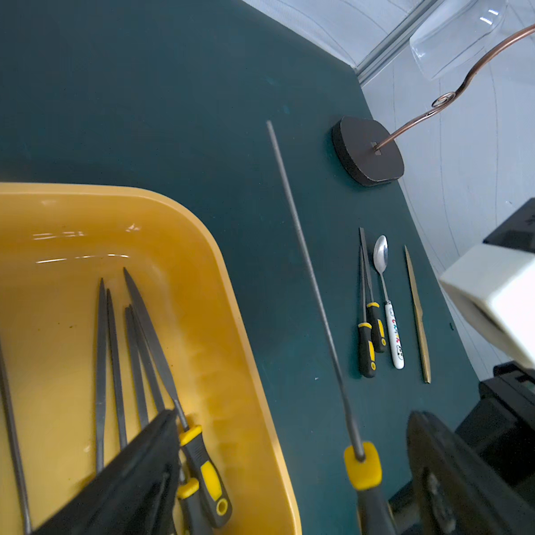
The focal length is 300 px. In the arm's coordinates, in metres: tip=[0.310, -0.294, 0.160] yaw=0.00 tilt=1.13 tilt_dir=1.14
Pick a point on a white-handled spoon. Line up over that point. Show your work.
White-handled spoon: pixel (390, 320)
Going straight down, the gripper lands at: (145, 432)
Error right in the image ≈ 0.292 m
Error up in the image ≈ 0.129 m
Image right, in the arm's axes = (cos(yaw), sin(yaw)) = (cos(0.00), sin(0.00)) = (1.000, 0.000)
Image up, in the arm's axes = (-sin(yaw), cos(yaw)) = (0.000, 1.000)
Move = error right × image right + error up × image up = 0.292 × (1.000, 0.000) + 0.129 × (0.000, 1.000) = (0.292, 0.129) m
Goal = tip + move = (0.310, -0.294) + (0.292, 0.129) = (0.602, -0.165) m
Length of the move = √(0.292² + 0.129²) = 0.319 m
Lined up already (within 0.02 m)? 0.319 ≥ 0.02, so no
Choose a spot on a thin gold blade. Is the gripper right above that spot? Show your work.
Thin gold blade: pixel (418, 317)
Going straight down, the gripper lands at: (145, 432)
Error right in the image ≈ 0.383 m
Error up in the image ≈ 0.154 m
Image right, in the arm's axes = (cos(yaw), sin(yaw)) = (cos(0.00), sin(0.00)) = (1.000, 0.000)
Image up, in the arm's axes = (-sin(yaw), cos(yaw)) = (0.000, 1.000)
Move = error right × image right + error up × image up = 0.383 × (1.000, 0.000) + 0.154 × (0.000, 1.000) = (0.383, 0.154) m
Goal = tip + move = (0.310, -0.294) + (0.383, 0.154) = (0.693, -0.140) m
Length of the move = √(0.383² + 0.154²) = 0.413 m
Lined up (within 0.02 m)? 0.413 ≥ 0.02, so no
